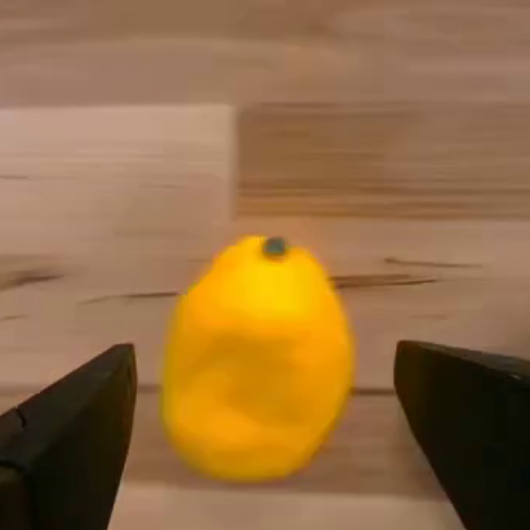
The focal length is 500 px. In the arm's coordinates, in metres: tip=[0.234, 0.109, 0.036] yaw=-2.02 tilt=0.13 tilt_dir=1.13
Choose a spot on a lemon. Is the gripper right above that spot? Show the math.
Lemon: pixel (258, 358)
Spot straight below the gripper: (271, 331)
Offset right in the picture ~ -0.003 m
Offset up in the picture ~ -0.008 m
Picture right, in the arm's axes = (cos(yaw), sin(yaw)) = (cos(-2.02), sin(-2.02)) = (-0.434, -0.901)
Picture up, in the arm's axes = (-sin(yaw), cos(yaw)) = (0.901, -0.434)
Move = offset right * picture right + offset up * picture up = -0.003 * (-0.434, -0.901) + (-0.008) * (0.901, -0.434) = (-0.006, 0.006) m
Goal = tip + move = (0.234, 0.109) + (-0.006, 0.006) = (0.228, 0.115) m
Length of the move = sqrt((-0.006)**2 + 0.006**2) = 0.008 m
Lined up (within 0.02 m)? 0.008 < 0.02, so yes
